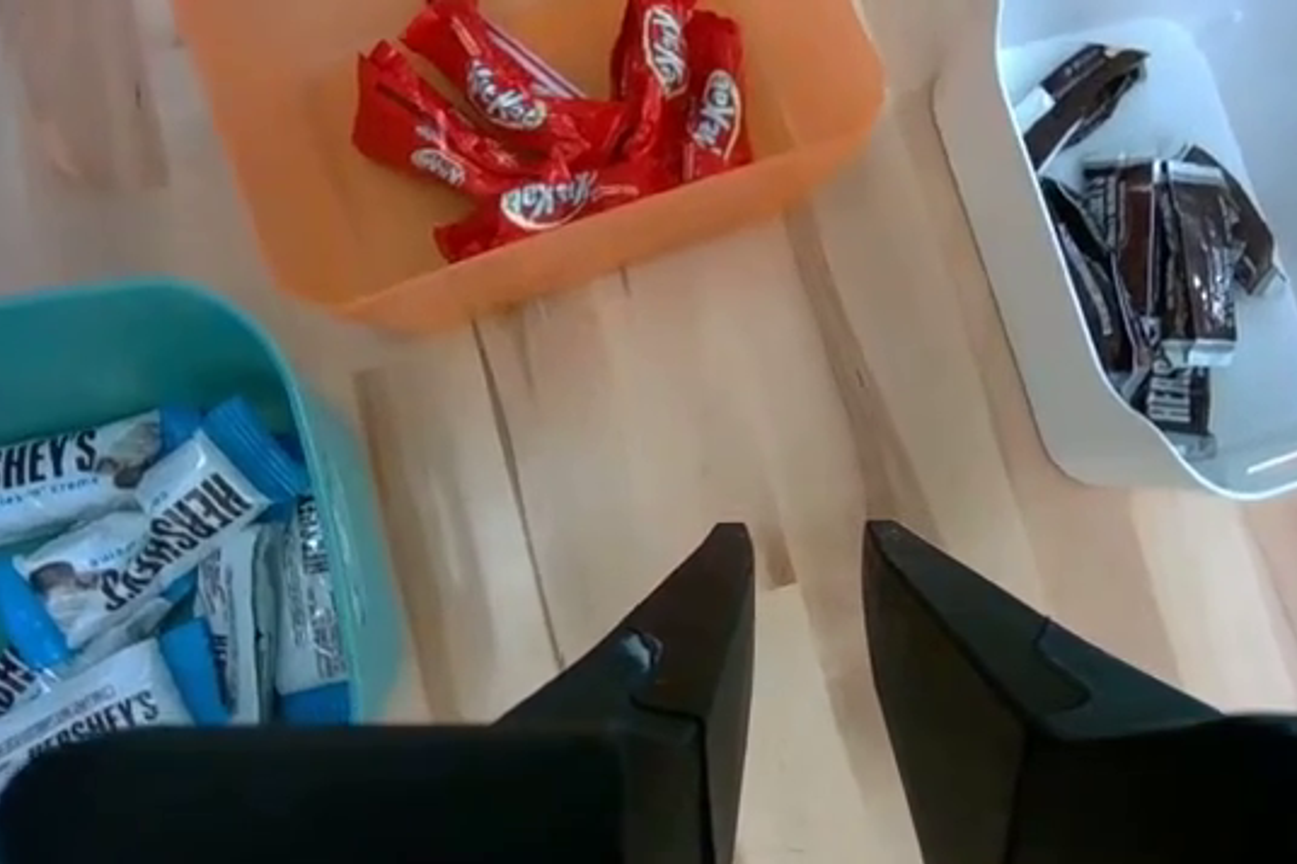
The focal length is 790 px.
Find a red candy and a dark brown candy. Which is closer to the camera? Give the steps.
Red candy: at (649, 73), depth ≈ 26.7 cm
Dark brown candy: at (1070, 105), depth ≈ 29.8 cm
Depths: 26.7 < 29.8
Closer to the camera: red candy
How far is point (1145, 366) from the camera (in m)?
0.273
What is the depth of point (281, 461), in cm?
23.3
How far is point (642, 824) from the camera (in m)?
0.036
